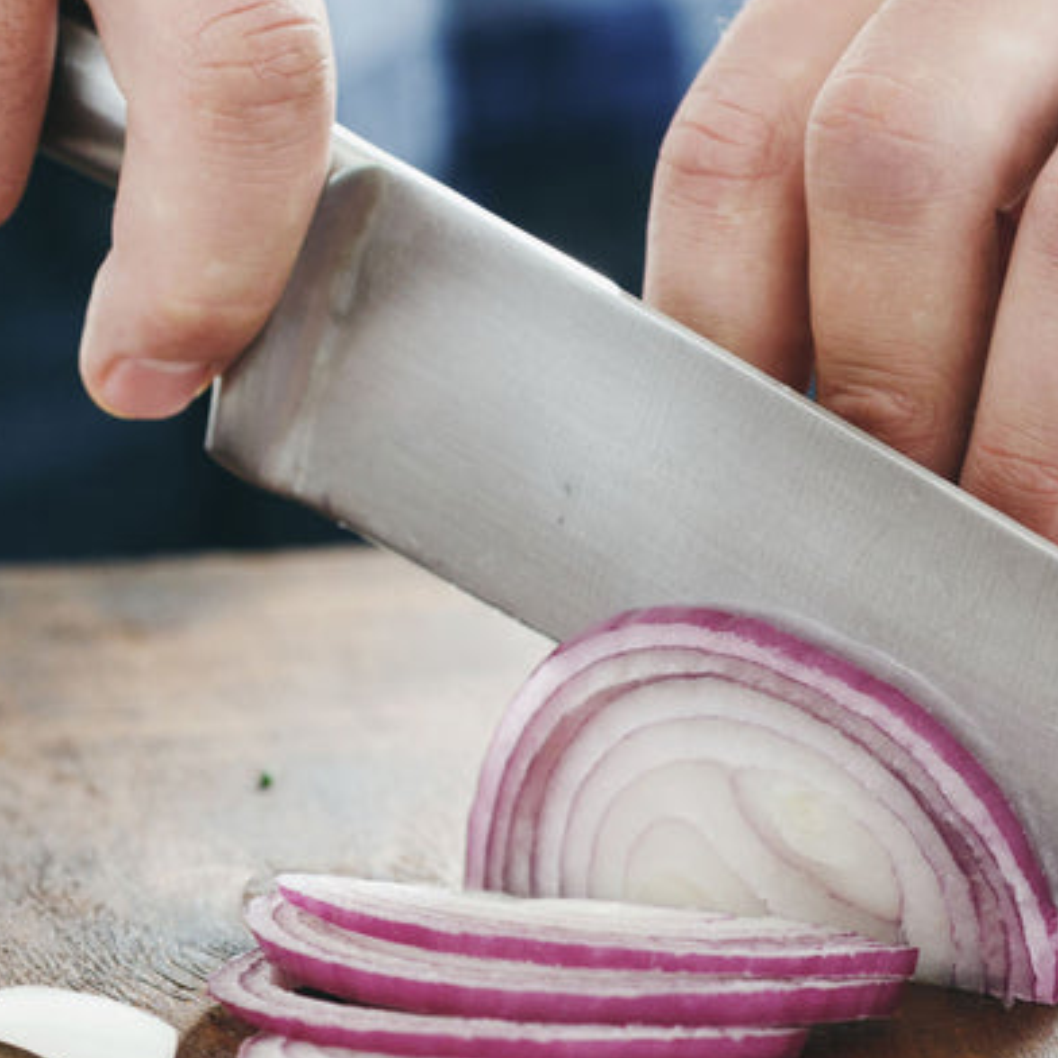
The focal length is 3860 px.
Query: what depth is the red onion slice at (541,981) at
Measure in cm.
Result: Estimated at 42.1 centimeters.
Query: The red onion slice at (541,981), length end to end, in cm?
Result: It comes to about 7.0 centimeters.
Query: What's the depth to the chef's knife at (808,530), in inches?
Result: The chef's knife at (808,530) sits about 17.4 inches away.
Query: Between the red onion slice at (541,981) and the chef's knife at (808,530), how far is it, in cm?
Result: About 6.2 centimeters apart.
